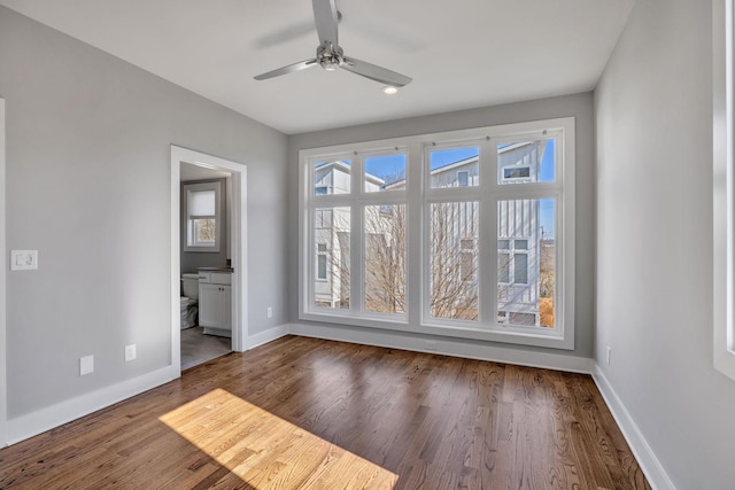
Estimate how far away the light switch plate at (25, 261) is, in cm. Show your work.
Edge pixels: (9, 260), (38, 260)
Real span ≈ 17.5 cm
Apparent span = 38 - 9 = 29 px
Focal length ≈ 360 px
Depth = focal length × real span / apparent span = 360 × 17.5 / 29 = 217.2 cm
